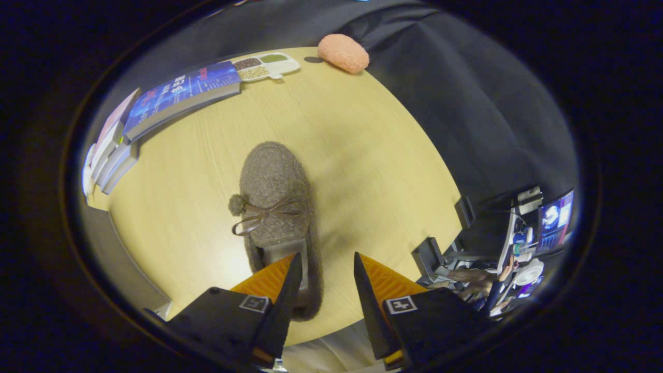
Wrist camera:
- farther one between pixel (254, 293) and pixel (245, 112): pixel (245, 112)
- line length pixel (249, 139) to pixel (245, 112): 7.8 cm
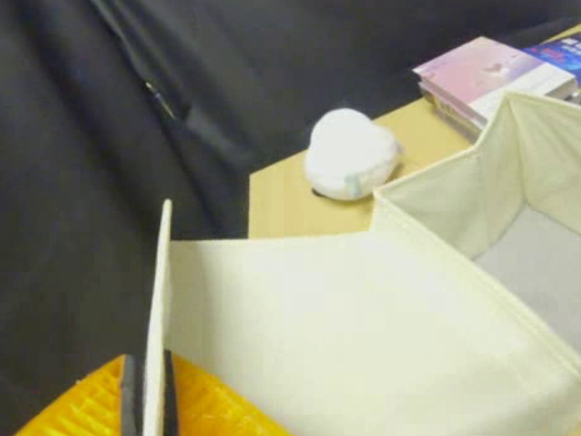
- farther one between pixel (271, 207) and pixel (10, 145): pixel (271, 207)
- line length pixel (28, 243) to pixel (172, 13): 62.0 cm
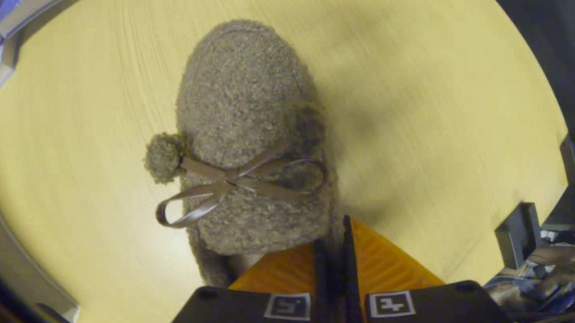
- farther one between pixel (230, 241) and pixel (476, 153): pixel (476, 153)
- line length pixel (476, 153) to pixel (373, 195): 10.7 cm
